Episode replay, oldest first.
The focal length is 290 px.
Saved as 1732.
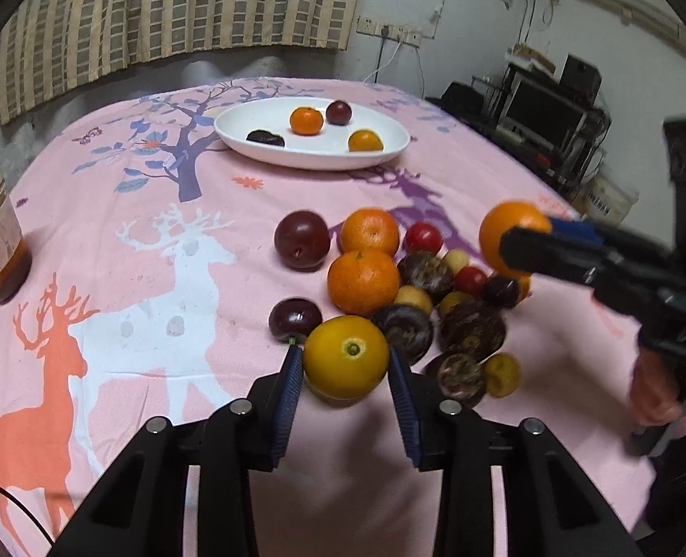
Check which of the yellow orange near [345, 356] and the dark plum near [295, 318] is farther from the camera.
The dark plum is the farther one.
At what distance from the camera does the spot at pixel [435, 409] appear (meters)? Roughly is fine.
Roughly 0.08 m from the viewpoint.
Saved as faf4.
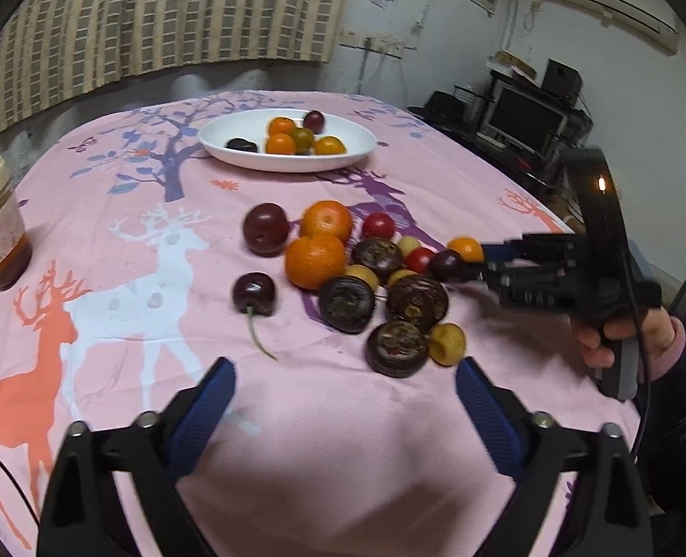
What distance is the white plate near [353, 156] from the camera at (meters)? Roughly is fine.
Maybe 0.32 m.
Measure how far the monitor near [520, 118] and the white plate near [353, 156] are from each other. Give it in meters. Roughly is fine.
My estimate is 1.43 m.
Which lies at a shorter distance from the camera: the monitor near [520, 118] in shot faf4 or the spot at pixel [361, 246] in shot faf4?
the spot at pixel [361, 246] in shot faf4
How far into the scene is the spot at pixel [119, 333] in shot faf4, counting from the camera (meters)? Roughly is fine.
It's about 0.14 m away.
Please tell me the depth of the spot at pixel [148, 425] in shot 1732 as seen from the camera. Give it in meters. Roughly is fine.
About 0.06 m.
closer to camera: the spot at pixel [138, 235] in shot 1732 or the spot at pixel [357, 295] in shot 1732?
The spot at pixel [357, 295] in shot 1732.
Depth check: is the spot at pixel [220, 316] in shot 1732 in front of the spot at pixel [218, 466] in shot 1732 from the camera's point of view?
No
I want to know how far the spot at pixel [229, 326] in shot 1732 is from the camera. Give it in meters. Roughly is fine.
Its depth is about 0.16 m.
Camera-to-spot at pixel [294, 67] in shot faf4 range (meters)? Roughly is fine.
About 0.93 m from the camera.
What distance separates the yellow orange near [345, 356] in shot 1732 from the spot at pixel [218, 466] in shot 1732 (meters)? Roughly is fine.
Estimated: 0.06 m.
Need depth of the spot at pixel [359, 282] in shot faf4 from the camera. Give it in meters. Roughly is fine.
0.18 m or so.
